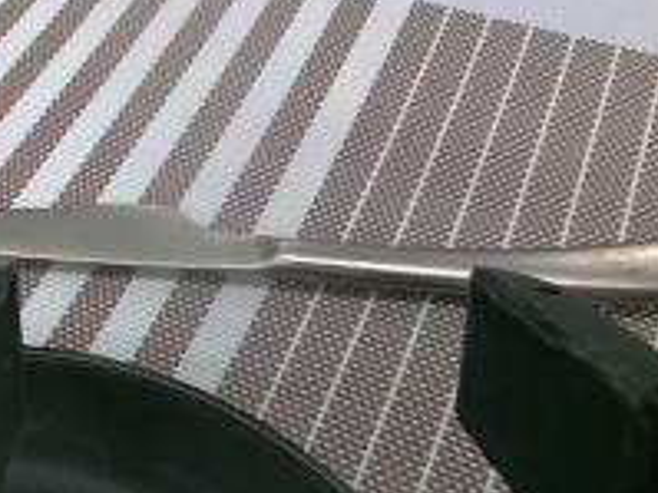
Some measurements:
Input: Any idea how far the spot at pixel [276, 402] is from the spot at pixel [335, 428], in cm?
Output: It's about 1.5 cm.
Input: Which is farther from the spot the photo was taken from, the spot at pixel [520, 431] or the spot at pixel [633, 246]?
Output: The spot at pixel [633, 246] is the farther one.
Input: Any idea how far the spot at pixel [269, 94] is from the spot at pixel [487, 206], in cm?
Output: Approximately 7.2 cm.
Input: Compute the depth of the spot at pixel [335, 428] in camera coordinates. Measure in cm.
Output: It's 16.6 cm away.
